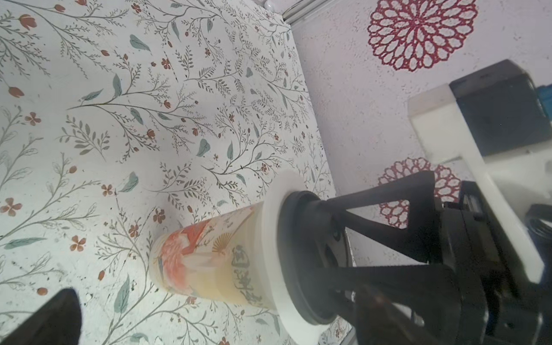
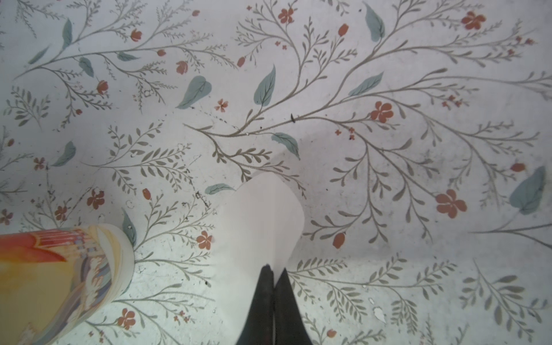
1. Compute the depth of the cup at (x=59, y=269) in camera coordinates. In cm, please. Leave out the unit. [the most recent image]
11.0
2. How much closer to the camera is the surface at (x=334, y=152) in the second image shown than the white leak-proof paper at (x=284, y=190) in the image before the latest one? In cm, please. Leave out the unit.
8.9
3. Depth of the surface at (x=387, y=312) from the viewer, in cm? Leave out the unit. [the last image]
13.4
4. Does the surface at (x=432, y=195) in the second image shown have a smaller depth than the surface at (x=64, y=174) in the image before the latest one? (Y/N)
Y.
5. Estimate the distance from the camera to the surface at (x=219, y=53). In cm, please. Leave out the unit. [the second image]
16.6
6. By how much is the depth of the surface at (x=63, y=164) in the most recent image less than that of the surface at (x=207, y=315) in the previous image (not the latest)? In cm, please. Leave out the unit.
17.1
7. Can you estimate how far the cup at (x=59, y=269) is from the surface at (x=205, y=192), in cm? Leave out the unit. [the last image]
8.9
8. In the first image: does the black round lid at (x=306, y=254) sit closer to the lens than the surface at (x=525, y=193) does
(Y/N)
N.
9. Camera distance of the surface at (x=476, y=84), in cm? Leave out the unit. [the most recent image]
14.0
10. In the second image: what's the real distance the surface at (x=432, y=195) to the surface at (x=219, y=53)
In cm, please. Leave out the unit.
19.7
